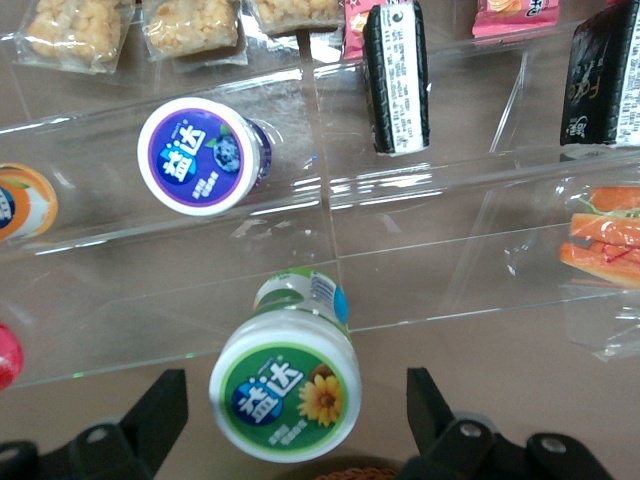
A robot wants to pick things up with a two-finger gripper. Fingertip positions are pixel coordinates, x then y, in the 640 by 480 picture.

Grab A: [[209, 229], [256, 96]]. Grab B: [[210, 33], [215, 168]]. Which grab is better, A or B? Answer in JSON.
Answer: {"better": "A", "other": "finger_hits_object"}

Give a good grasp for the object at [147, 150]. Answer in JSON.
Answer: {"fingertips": [[207, 83], [220, 228]]}

